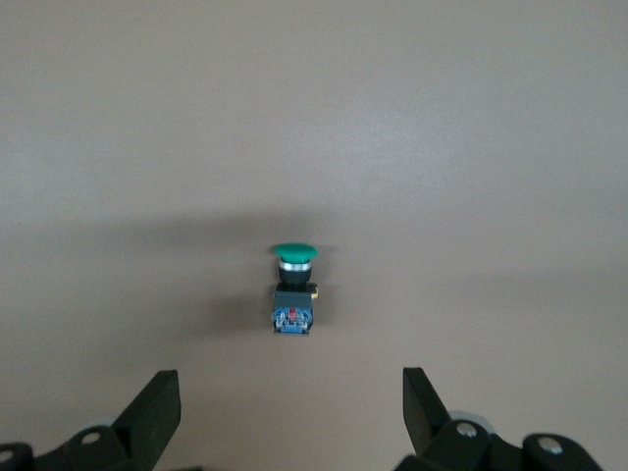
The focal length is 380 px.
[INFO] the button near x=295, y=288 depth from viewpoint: 13.2 inches
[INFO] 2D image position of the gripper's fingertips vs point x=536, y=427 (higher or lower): higher
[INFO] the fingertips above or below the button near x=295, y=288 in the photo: below
